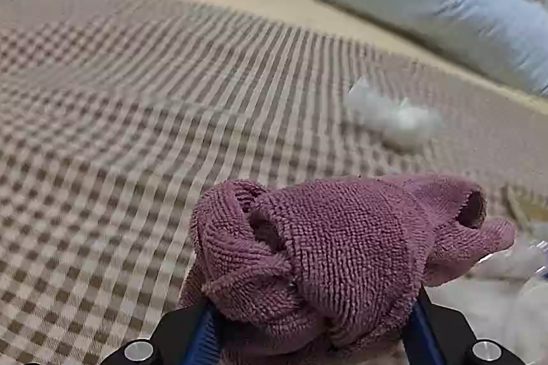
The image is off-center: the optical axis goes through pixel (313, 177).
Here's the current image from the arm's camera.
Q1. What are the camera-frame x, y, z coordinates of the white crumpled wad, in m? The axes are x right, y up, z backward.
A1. 0.073, 0.052, -0.326

